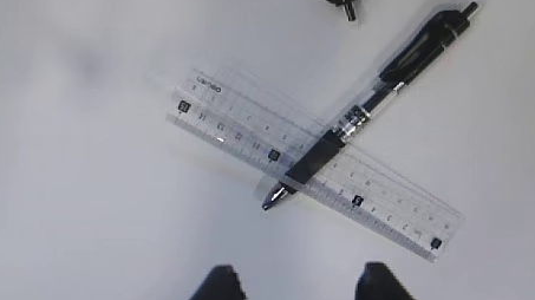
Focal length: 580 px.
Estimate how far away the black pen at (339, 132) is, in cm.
28.7
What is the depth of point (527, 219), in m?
0.306
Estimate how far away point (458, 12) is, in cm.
28.2
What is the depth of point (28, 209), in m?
0.306
